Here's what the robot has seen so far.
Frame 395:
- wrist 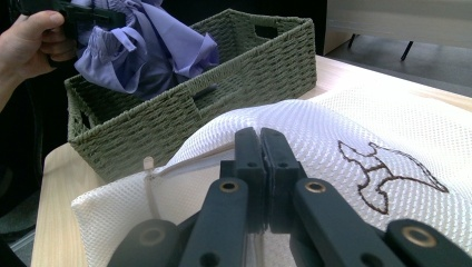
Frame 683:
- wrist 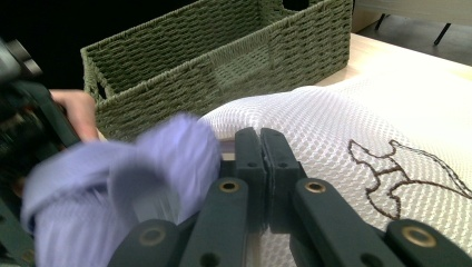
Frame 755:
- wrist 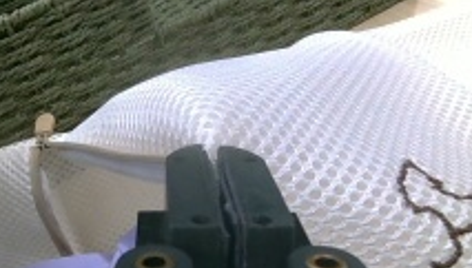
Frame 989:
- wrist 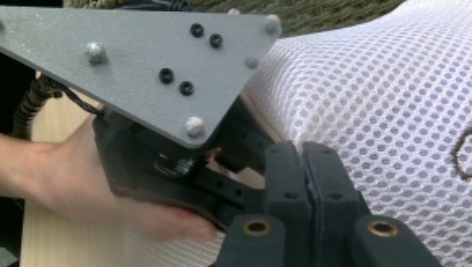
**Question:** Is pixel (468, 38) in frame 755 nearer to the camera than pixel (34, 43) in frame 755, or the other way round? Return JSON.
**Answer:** {"estimate": "pixel (34, 43) in frame 755"}

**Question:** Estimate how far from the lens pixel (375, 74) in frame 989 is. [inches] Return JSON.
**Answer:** {"estimate_in": 5.0}

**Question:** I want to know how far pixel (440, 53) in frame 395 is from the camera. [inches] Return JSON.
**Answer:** {"estimate_in": 56.1}

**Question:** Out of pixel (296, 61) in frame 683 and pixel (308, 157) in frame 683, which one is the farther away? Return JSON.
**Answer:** {"estimate": "pixel (296, 61) in frame 683"}

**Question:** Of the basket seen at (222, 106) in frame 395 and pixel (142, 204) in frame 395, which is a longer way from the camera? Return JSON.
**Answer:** {"estimate": "basket seen at (222, 106) in frame 395"}

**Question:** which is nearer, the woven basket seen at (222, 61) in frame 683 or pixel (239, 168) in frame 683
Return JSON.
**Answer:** {"estimate": "pixel (239, 168) in frame 683"}

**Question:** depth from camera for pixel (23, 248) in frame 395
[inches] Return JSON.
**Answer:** {"estimate_in": 46.1}

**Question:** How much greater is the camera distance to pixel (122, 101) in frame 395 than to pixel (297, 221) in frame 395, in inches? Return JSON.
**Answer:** {"estimate_in": 17.4}

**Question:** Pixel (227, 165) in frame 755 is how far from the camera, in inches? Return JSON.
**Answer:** {"estimate_in": 4.0}

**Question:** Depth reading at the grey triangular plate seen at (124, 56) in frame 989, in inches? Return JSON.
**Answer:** {"estimate_in": 4.3}

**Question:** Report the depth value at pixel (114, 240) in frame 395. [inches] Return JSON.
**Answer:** {"estimate_in": 5.5}

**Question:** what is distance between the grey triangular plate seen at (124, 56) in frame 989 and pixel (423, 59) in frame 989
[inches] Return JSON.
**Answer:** {"estimate_in": 4.2}

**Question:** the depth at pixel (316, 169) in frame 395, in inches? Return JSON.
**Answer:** {"estimate_in": 5.6}

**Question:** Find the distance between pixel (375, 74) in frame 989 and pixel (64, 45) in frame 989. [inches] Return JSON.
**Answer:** {"estimate_in": 4.0}

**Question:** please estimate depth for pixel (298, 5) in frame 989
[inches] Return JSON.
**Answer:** {"estimate_in": 11.0}

